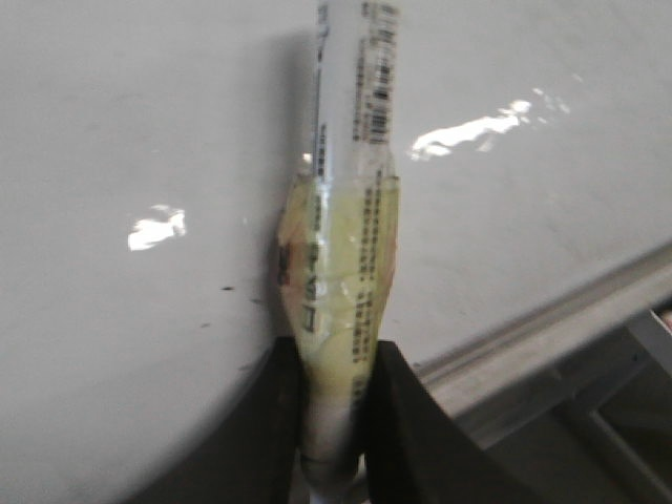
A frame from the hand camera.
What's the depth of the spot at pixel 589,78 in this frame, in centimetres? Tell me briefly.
17.0 cm.
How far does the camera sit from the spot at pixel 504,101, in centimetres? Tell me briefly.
Depth: 15.6 cm.
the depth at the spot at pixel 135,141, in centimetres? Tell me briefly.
Roughly 11.3 cm.
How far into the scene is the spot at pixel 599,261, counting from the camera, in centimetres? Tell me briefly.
About 18.1 cm from the camera.
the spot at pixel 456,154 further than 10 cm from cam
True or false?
true
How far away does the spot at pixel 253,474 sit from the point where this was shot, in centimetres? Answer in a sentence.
I'd estimate 6.6 cm.
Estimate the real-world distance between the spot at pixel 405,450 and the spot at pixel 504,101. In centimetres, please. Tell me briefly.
Best guess: 11.6 cm.
